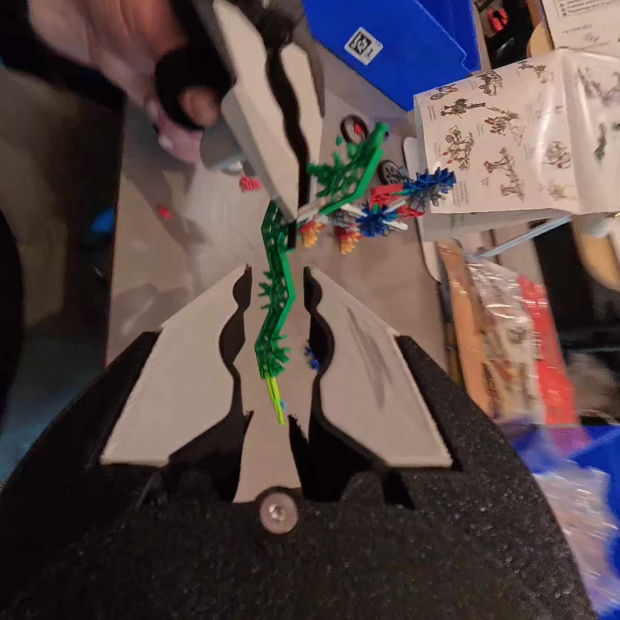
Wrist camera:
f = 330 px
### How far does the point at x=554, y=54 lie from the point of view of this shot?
36.7 cm.

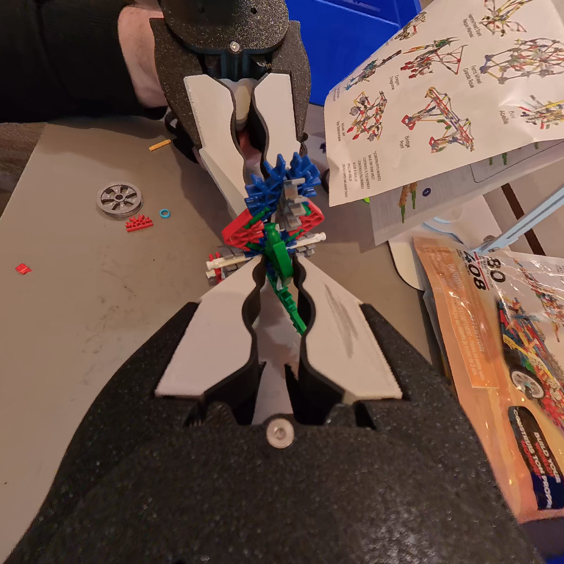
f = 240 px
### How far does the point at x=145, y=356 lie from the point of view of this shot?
7.3 cm.

